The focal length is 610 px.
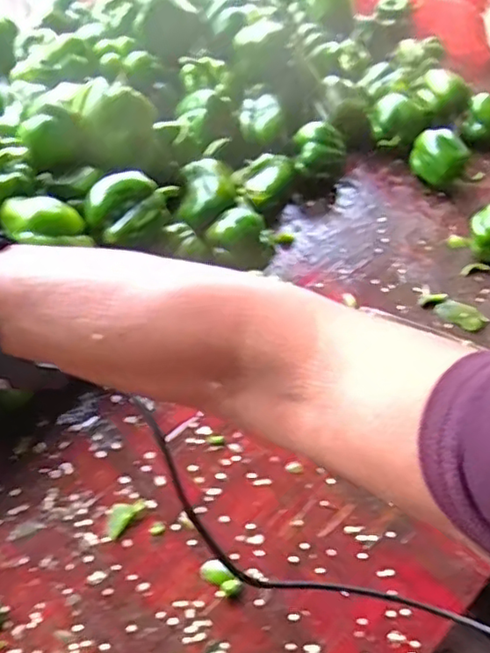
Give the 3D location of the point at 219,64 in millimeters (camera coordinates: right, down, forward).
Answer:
(-34, -353, 874)

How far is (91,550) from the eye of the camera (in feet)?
1.672

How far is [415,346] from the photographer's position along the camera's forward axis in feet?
0.850

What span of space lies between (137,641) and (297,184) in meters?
0.581

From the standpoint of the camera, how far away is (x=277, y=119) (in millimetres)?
815

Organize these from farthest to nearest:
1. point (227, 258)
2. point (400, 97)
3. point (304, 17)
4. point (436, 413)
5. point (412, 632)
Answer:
point (304, 17)
point (400, 97)
point (227, 258)
point (412, 632)
point (436, 413)

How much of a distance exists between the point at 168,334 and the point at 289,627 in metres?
0.318

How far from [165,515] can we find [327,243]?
405mm

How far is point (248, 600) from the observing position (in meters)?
0.486

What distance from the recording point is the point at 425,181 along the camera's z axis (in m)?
0.849

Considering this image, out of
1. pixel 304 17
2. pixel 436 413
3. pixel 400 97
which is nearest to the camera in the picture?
pixel 436 413

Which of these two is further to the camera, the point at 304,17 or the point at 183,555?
the point at 304,17

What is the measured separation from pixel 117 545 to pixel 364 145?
0.641 meters

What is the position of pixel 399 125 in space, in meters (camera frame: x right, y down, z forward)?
(0.211, -0.271, 0.860)

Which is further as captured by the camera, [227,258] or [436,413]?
[227,258]

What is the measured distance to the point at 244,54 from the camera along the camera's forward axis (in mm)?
894

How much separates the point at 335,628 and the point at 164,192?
454 mm

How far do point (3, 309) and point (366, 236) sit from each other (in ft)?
1.866

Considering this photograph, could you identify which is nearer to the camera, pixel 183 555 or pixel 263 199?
pixel 183 555

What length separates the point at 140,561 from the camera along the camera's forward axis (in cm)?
50.7

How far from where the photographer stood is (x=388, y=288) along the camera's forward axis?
0.731 meters

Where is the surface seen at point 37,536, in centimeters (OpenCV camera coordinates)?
(-17.8, 18.0, 51.4)

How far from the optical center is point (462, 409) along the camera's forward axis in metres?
0.214
